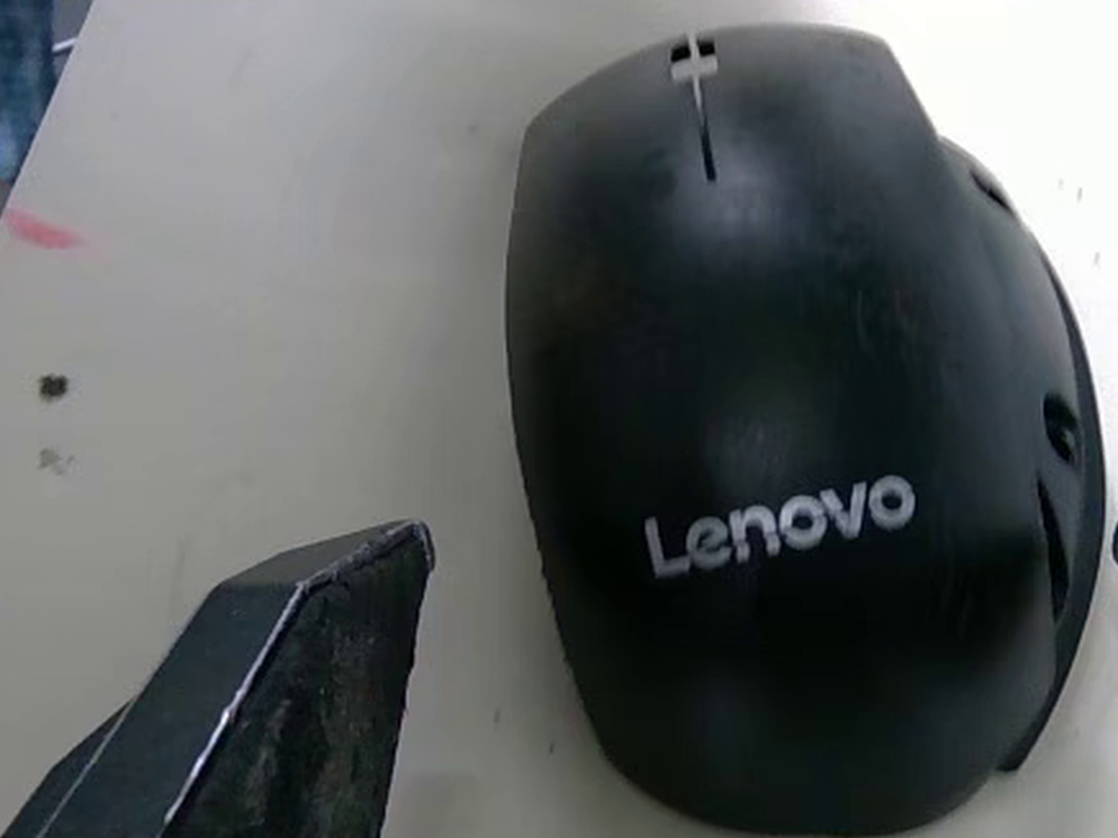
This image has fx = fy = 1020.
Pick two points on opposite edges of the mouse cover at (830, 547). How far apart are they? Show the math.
True span ≈ 10.2 cm
Edge pixels: (719, 31), (893, 835)
Span in pixels = √((893 − 719)² + (835 − 31)²) = 823 px
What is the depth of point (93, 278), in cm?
13.7
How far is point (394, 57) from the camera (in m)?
0.170
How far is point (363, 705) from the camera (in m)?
0.082
